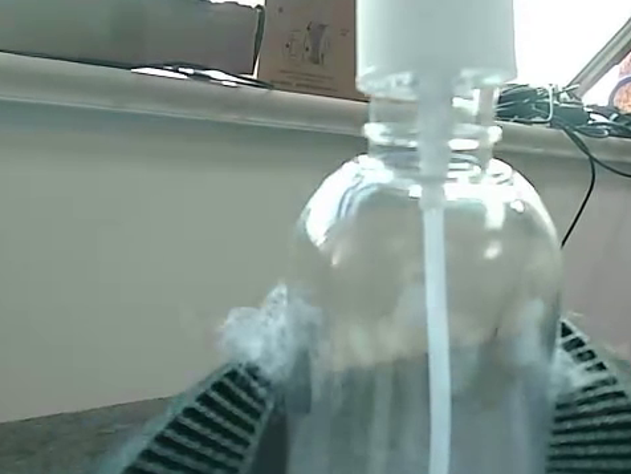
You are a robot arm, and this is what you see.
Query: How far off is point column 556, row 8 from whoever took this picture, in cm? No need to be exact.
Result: 104 centimeters.
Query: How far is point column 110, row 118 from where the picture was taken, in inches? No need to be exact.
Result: 17 inches.
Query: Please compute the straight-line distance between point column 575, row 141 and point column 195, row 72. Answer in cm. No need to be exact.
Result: 47 centimeters.
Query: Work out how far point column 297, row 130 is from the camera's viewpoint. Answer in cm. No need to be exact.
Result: 52 centimeters.
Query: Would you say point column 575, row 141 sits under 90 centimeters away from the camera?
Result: Yes.
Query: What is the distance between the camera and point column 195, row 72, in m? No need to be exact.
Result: 0.43 meters.
